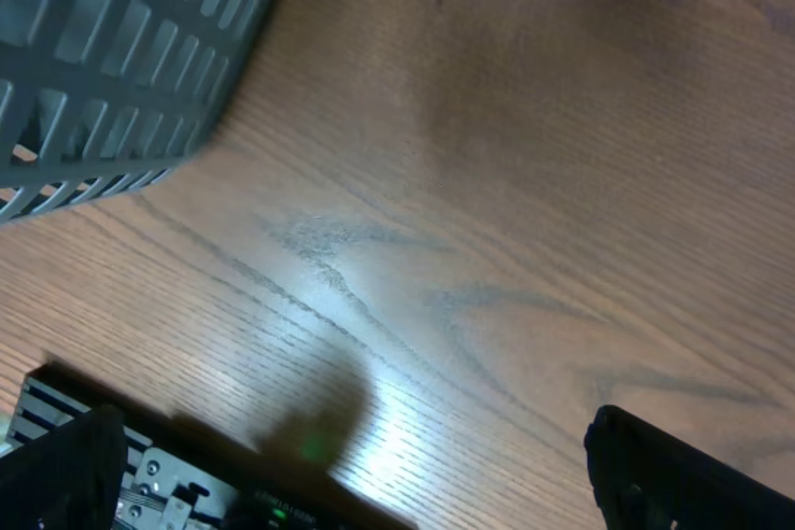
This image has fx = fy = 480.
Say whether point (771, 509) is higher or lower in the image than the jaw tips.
lower
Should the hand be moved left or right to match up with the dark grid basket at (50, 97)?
left
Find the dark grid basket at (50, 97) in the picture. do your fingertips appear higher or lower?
lower
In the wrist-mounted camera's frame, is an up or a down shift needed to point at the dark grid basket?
up
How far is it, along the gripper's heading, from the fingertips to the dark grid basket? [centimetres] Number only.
9.4
